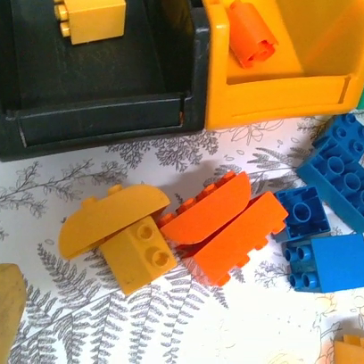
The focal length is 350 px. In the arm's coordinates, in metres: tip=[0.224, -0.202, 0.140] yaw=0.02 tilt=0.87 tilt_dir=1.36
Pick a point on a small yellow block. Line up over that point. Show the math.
Small yellow block: pixel (137, 258)
Going straight down, the gripper lands at: (145, 285)
Gap right in the image ~ -0.006 m
Gap up in the image ~ 0.014 m
Image right, in the arm's axes = (cos(yaw), sin(yaw)) = (cos(0.02), sin(0.02)) = (1.000, 0.020)
Image up, in the arm's axes = (-sin(yaw), cos(yaw)) = (-0.020, 1.000)
Move = gap right * image right + gap up * image up = -0.006 * (1.000, 0.020) + 0.014 * (-0.020, 1.000) = (-0.006, 0.014) m
Goal = tip + move = (0.224, -0.202) + (-0.006, 0.014) = (0.218, -0.188) m
Distance to move = sqrt((-0.006)**2 + 0.014**2) = 0.015 m
Lined up already (within 0.02 m)? 0.015 < 0.02, so yes
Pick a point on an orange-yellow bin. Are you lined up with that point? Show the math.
Orange-yellow bin: pixel (276, 106)
Going straight down, the gripper lands at: (145, 285)
Gap right in the image ~ 0.080 m
Gap up in the image ~ 0.110 m
Image right, in the arm's axes = (cos(yaw), sin(yaw)) = (cos(0.02), sin(0.02)) = (1.000, 0.020)
Image up, in the arm's axes = (-sin(yaw), cos(yaw)) = (-0.020, 1.000)
Move = gap right * image right + gap up * image up = 0.080 * (1.000, 0.020) + 0.110 * (-0.020, 1.000) = (0.078, 0.112) m
Goal = tip + move = (0.224, -0.202) + (0.078, 0.112) = (0.302, -0.090) m
Distance to move = sqrt(0.078**2 + 0.112**2) = 0.136 m
Lined up (within 0.02 m)? 0.136 >= 0.02, so no
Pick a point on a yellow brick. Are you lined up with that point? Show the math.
Yellow brick: pixel (88, 7)
Going straight down, the gripper lands at: (145, 285)
Gap right in the image ~ -0.046 m
Gap up in the image ~ 0.168 m
Image right, in the arm's axes = (cos(yaw), sin(yaw)) = (cos(0.02), sin(0.02)) = (1.000, 0.020)
Image up, in the arm's axes = (-sin(yaw), cos(yaw)) = (-0.020, 1.000)
Move = gap right * image right + gap up * image up = -0.046 * (1.000, 0.020) + 0.168 * (-0.020, 1.000) = (-0.049, 0.167) m
Goal = tip + move = (0.224, -0.202) + (-0.049, 0.167) = (0.175, -0.035) m
Distance to move = sqrt((-0.049)**2 + 0.167**2) = 0.174 m
Lined up (within 0.02 m)? 0.174 >= 0.02, so no
